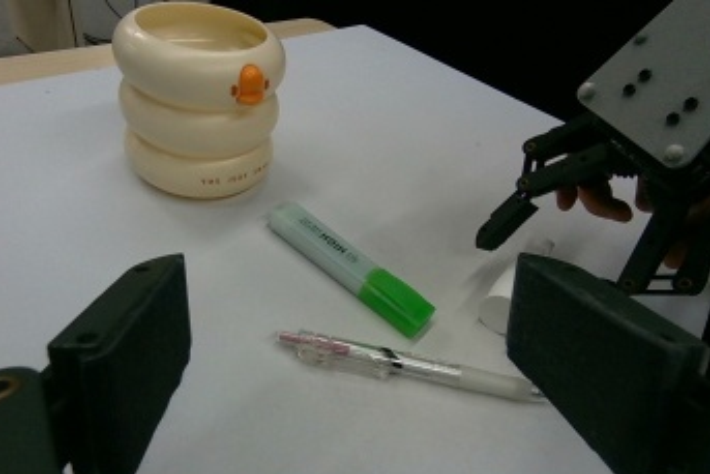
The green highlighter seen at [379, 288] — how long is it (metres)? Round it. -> 0.12
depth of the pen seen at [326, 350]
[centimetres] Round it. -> 23
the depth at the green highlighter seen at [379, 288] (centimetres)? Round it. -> 26
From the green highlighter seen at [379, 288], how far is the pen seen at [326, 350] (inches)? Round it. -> 2
